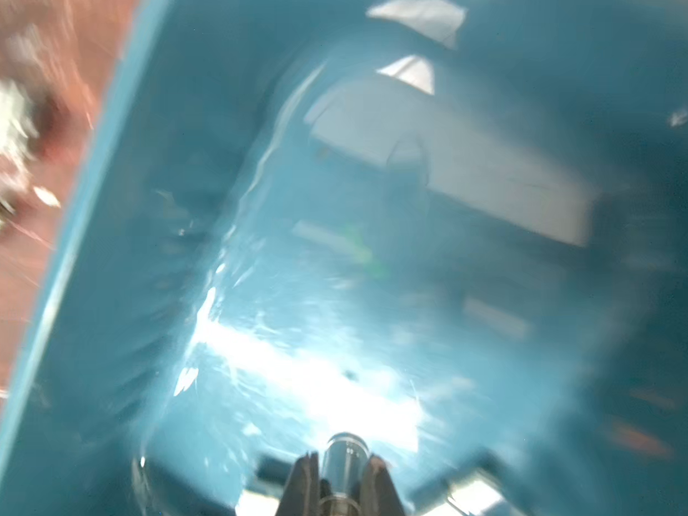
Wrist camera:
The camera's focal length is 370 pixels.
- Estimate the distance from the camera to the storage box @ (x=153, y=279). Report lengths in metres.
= 0.123
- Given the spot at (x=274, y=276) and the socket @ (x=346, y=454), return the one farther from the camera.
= spot at (x=274, y=276)
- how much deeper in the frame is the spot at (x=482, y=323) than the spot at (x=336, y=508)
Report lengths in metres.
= 0.059
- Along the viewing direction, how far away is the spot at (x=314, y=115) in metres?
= 0.136
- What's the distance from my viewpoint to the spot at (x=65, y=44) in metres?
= 0.149
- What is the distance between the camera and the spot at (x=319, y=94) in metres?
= 0.134
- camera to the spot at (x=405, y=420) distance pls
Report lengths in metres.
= 0.150
